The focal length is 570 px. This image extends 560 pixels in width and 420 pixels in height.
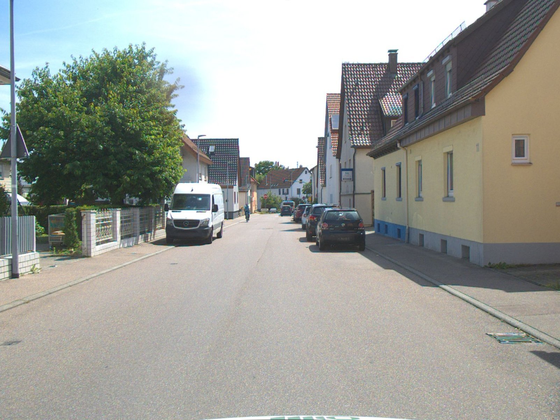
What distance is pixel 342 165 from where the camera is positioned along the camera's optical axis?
4468 cm

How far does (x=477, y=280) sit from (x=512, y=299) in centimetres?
234

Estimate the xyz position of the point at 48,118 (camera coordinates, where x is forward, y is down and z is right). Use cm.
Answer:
(2132, -328, -871)

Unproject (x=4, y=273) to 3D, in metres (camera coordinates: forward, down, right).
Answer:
(12.24, 1.29, -5.95)

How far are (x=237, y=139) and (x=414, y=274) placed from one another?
60.8 meters

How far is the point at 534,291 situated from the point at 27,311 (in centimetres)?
833

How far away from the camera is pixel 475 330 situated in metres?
6.98

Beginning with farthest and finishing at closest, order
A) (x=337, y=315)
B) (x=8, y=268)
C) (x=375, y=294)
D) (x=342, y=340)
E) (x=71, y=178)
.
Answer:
(x=71, y=178)
(x=8, y=268)
(x=375, y=294)
(x=337, y=315)
(x=342, y=340)

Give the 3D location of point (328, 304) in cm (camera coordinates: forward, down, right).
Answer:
(886, 142, 76)

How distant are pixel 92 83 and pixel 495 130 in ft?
55.5

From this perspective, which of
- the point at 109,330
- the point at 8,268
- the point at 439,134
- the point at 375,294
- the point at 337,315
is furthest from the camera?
the point at 439,134

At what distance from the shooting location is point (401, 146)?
21259mm

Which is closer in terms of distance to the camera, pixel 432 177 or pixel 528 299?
pixel 528 299

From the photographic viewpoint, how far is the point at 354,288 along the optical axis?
34.8 feet

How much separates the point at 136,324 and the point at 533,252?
32.1 feet

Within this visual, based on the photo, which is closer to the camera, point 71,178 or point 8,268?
point 8,268

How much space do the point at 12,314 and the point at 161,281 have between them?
12.1 ft

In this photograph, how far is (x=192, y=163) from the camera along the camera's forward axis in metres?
48.5

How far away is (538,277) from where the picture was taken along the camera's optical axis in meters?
11.3

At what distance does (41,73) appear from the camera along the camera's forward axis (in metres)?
22.6

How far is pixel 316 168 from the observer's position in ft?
243

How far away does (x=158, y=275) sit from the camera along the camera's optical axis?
13.3 metres

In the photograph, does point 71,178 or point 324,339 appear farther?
point 71,178
